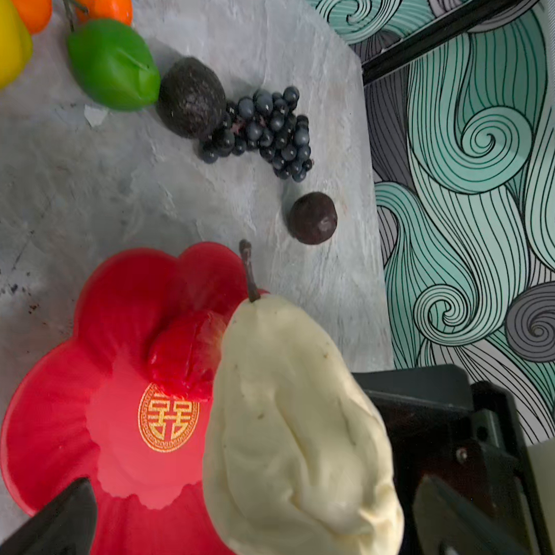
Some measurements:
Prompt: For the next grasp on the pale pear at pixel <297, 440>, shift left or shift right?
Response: Right

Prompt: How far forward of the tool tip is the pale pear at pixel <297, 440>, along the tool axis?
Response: About 6 millimetres

